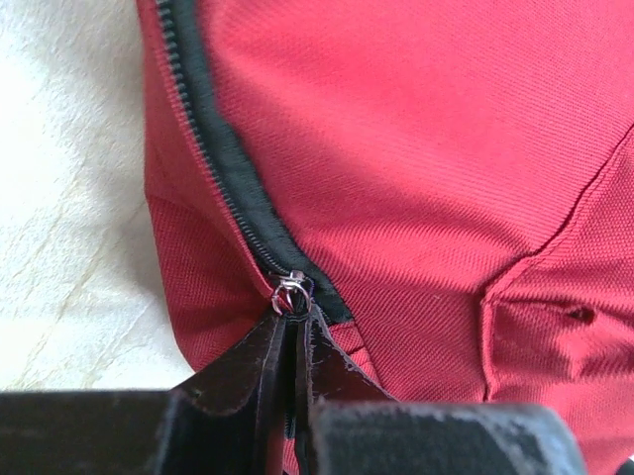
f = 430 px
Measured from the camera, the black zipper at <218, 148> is 12.3 centimetres away.
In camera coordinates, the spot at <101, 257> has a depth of 13.9 centimetres.
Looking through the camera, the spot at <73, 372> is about 15.0 centimetres away.
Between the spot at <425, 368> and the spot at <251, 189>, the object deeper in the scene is the spot at <425, 368>.
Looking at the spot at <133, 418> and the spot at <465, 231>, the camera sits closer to the spot at <133, 418>.
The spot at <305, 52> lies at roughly 12.3 centimetres from the camera.
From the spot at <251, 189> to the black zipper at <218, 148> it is 1.6 centimetres.
